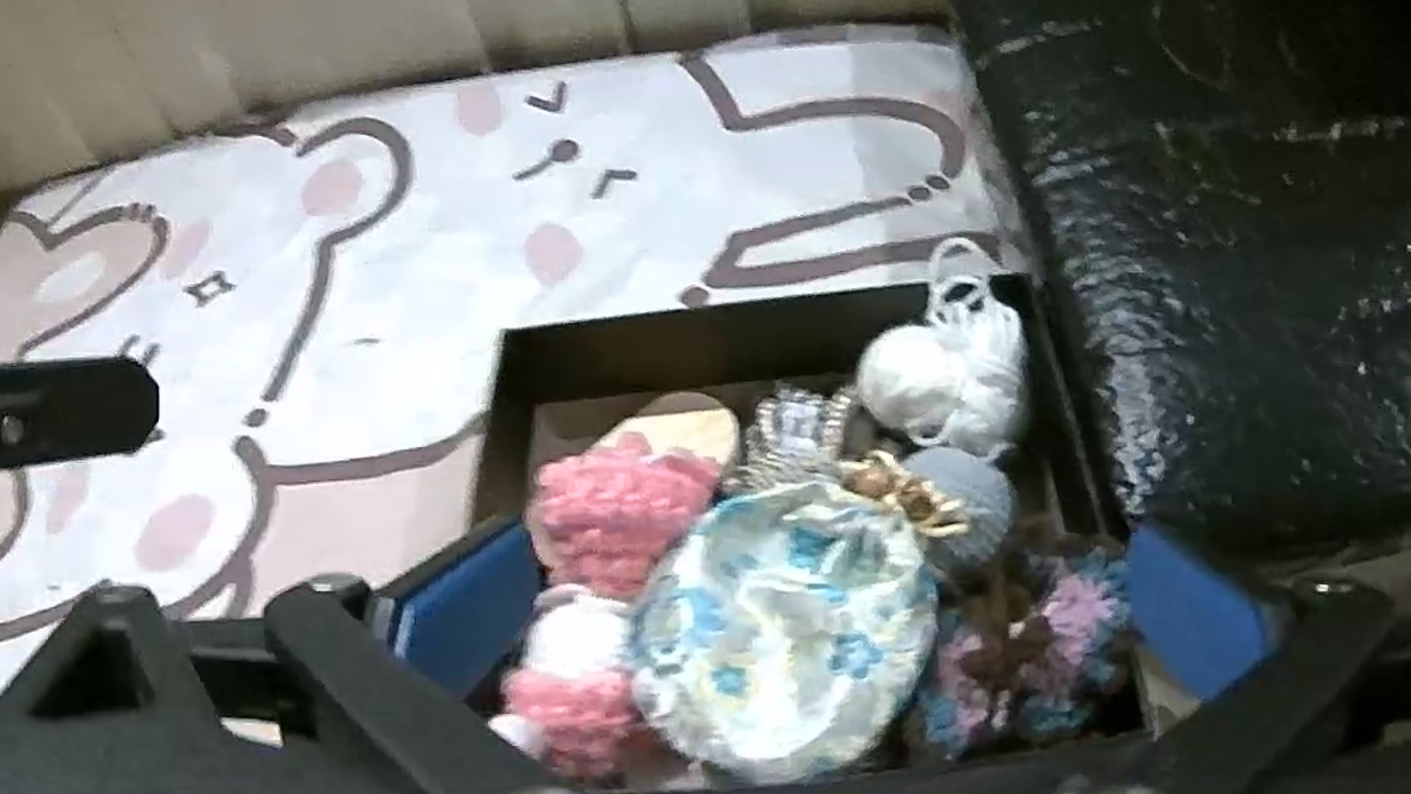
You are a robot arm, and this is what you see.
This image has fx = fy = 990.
<question>Cropping in from just one edge, from which edge, top or bottom, would the white yarn ball survive longer than the pink crochet doll?</question>
<answer>Bottom.</answer>
<question>Pushing it away from the image centre, which direction does the white yarn ball go: left or right?</question>
<answer>Right.</answer>
<question>For someone facing the camera, would it be right to tell them the white yarn ball is on their right compared to the pink crochet doll?</question>
<answer>No.</answer>
